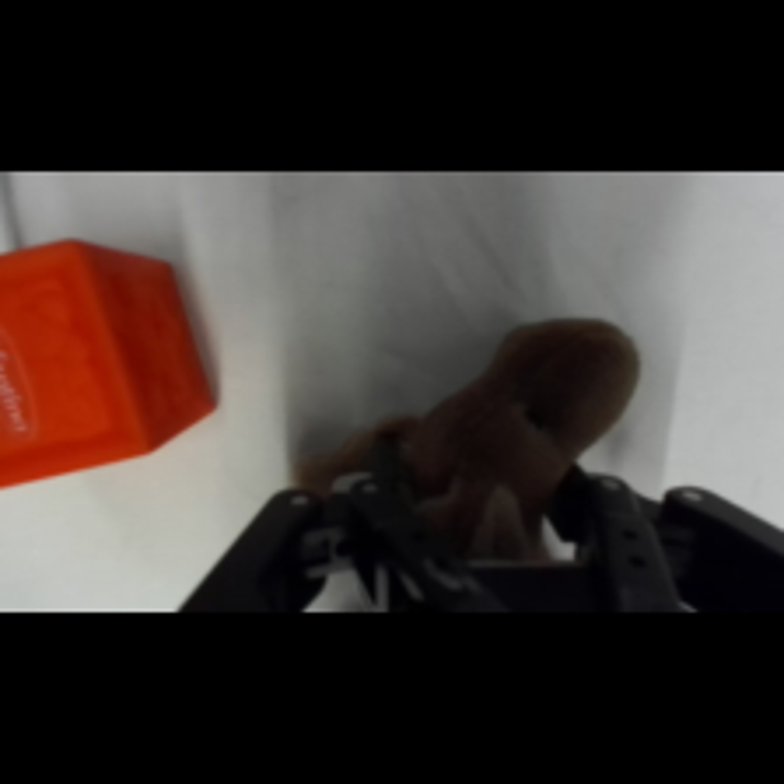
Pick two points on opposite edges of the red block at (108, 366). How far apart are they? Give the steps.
Actual size ~ 5.3 cm
Edges: (108, 250), (108, 463)
Apparent size = 463 - 250 = 213 px
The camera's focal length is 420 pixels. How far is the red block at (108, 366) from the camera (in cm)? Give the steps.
Depth = focal length * actual size / apparent size = 420 * 5.3 / 213 = 10.5 cm
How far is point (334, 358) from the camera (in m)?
0.15
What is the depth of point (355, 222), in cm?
14.4
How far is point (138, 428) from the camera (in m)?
0.10
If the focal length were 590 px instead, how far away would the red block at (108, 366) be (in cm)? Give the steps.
Depth = focal length * actual size / apparent size = 590 * 5.3 / 213 = 14.7 cm
